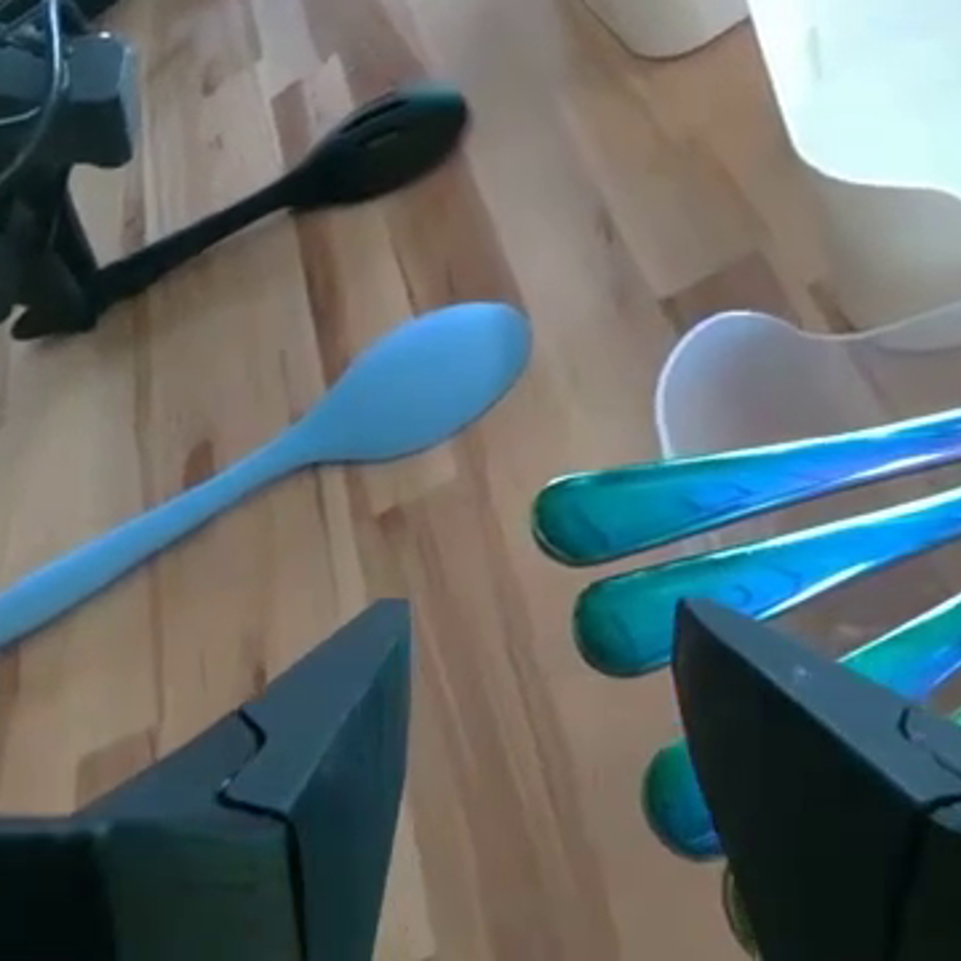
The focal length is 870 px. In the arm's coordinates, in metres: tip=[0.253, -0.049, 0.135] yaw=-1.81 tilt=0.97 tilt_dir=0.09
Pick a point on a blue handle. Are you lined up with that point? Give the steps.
Blue handle: pixel (73, 577)
Spot straight below the gripper: (755, 816)
Error right in the image ≈ -0.255 m
Error up in the image ≈ 0.108 m
Image right, in the arm's axes = (cos(yaw), sin(yaw)) = (cos(-1.81), sin(-1.81)) = (-0.237, -0.972)
Image up, in the arm's axes = (-sin(yaw), cos(yaw)) = (0.972, -0.237)
Move = error right · image right + error up · image up = -0.255 · (-0.237, -0.972) + 0.108 · (0.972, -0.237) = (0.165, 0.222) m
New position = tip + move = (0.253, -0.049) + (0.165, 0.222) = (0.418, 0.173) m
Length of the move = √(0.165² + 0.222²) = 0.277 m
Lined up (within 0.02 m)? 0.277 ≥ 0.02, so no
